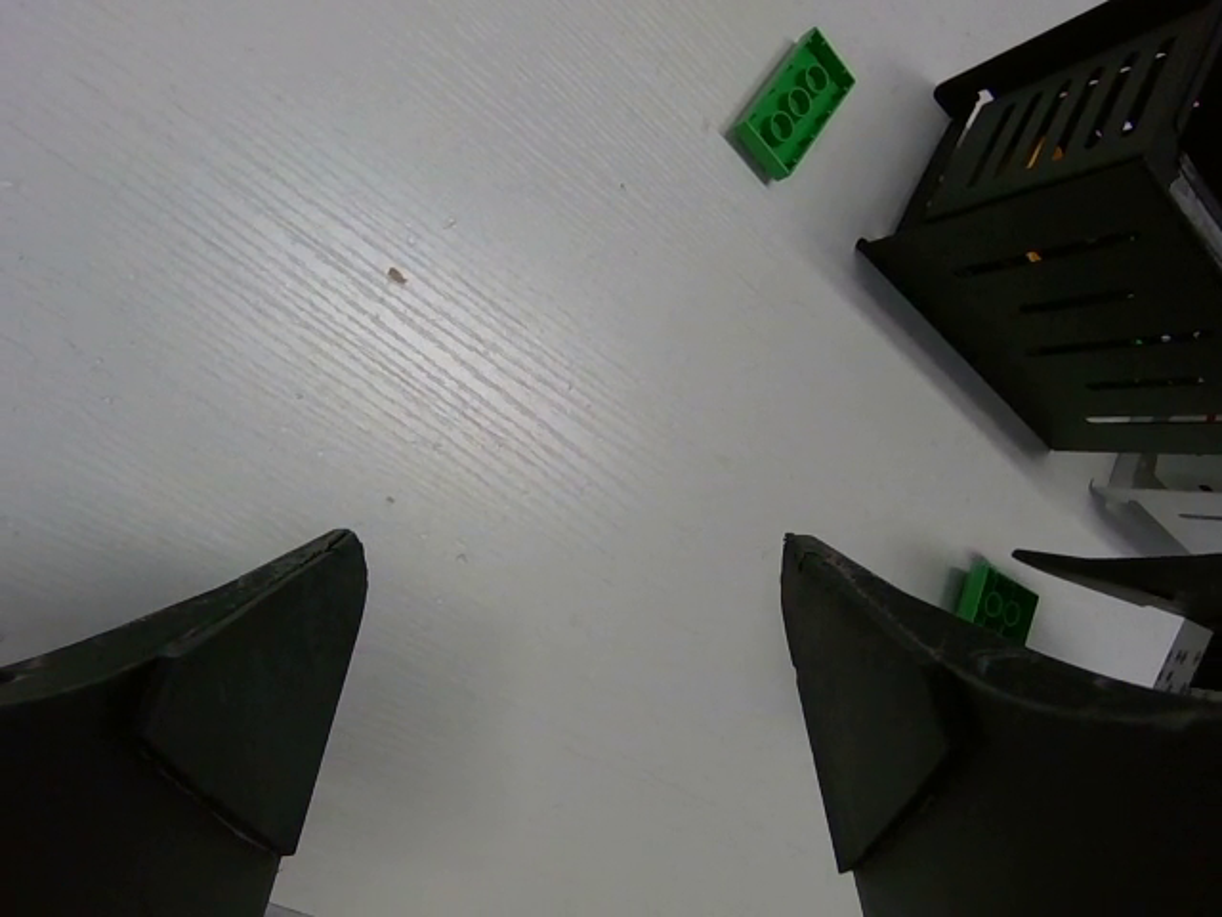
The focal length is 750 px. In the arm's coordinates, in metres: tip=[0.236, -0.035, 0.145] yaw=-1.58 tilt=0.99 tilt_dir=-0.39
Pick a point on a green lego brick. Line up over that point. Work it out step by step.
Green lego brick: at (808, 86)
Going straight down, the gripper lands at: (398, 514)
Error right in the image: about 0.175 m
Error up in the image: about 0.188 m
Image right, in the arm's axes = (cos(yaw), sin(yaw)) = (cos(-1.58), sin(-1.58)) = (-0.009, -1.000)
Image up, in the arm's axes = (-sin(yaw), cos(yaw)) = (1.000, -0.009)
Move = error right * image right + error up * image up = 0.175 * (-0.009, -1.000) + 0.188 * (1.000, -0.009) = (0.186, -0.177) m
Target = tip + move = (0.236, -0.035) + (0.186, -0.177) = (0.422, -0.212) m
Length of the move = sqrt(0.186^2 + (-0.177)^2) = 0.257 m
Lined up already (within 0.02 m)? 0.257 >= 0.02, so no
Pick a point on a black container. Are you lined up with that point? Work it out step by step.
Black container: at (1054, 243)
Going straight down, the gripper lands at: (398, 514)
Error right in the image: about 0.236 m
Error up in the image: about 0.107 m
Image right, in the arm's axes = (cos(yaw), sin(yaw)) = (cos(-1.58), sin(-1.58)) = (-0.009, -1.000)
Image up, in the arm's axes = (-sin(yaw), cos(yaw)) = (1.000, -0.009)
Move = error right * image right + error up * image up = 0.236 * (-0.009, -1.000) + 0.107 * (1.000, -0.009) = (0.105, -0.237) m
Target = tip + move = (0.236, -0.035) + (0.105, -0.237) = (0.341, -0.272) m
Length of the move = sqrt(0.105^2 + (-0.237)^2) = 0.259 m
Lined up (within 0.02 m)? 0.259 >= 0.02, so no
